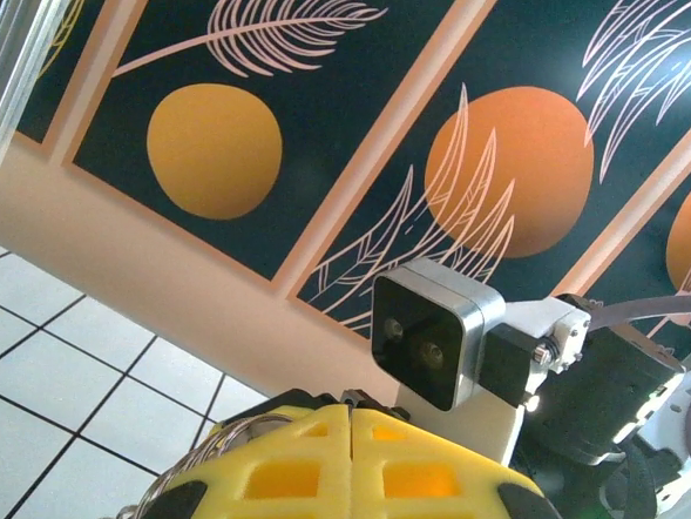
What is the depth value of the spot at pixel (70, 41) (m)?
0.564 m

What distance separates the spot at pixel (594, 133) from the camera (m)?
0.610 m

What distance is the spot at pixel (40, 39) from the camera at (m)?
0.551 m

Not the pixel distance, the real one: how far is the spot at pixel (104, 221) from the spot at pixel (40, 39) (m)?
0.230 m

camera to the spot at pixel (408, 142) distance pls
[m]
0.611 m

